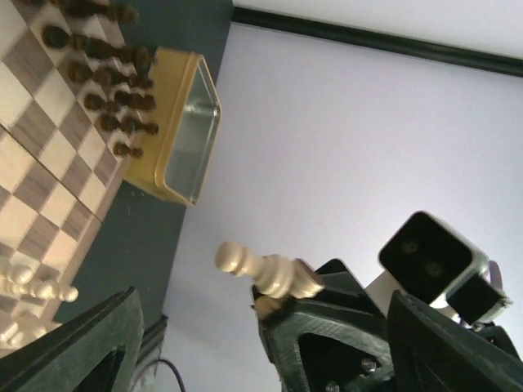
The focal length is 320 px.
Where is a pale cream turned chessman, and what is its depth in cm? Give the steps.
Location: (279, 275)
Edge pixels: (215, 260), (322, 288)
Span in the image = √((322 - 215)² + (288 - 260)²) = 111 px
Actual span ≈ 4.2 cm
Distance = focal length · actual span / span in the image = 320 · 4.2 / 111 = 12.1 cm
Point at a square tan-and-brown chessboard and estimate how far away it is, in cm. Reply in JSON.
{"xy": [60, 169], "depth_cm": 25.0}
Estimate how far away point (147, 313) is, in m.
0.59
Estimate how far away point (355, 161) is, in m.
0.73
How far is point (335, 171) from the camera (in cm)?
73.4
